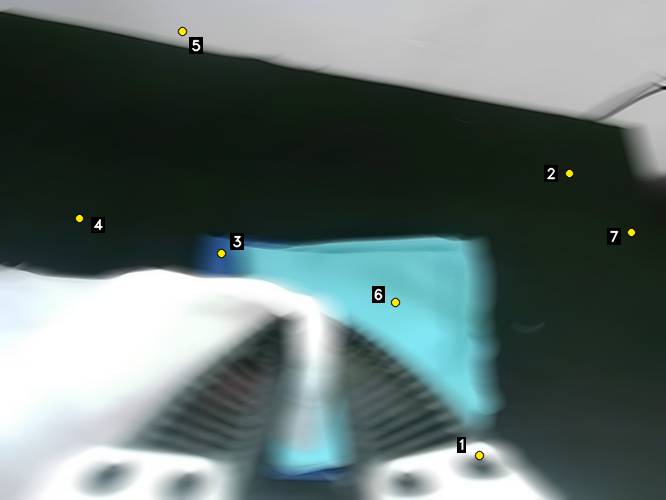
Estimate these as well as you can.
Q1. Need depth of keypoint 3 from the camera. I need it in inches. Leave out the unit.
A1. 13.2

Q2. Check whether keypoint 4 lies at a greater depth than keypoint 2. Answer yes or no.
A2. No

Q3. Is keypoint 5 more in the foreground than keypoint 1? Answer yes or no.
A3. No

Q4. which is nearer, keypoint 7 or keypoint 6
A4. keypoint 6

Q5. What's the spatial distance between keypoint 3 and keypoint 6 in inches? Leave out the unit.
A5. 5.1

